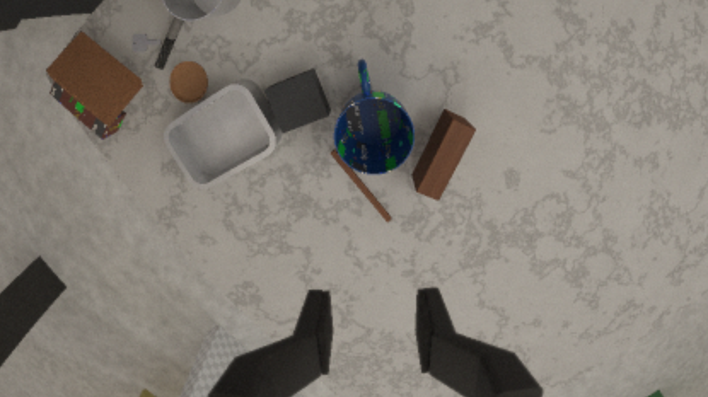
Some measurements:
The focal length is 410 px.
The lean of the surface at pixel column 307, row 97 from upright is 90 deg.
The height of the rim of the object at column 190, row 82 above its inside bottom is 7 mm.
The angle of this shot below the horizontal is 65 deg.
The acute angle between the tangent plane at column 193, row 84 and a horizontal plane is 1 deg.
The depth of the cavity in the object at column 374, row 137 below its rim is 90 mm.
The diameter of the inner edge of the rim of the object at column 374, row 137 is 89 mm.
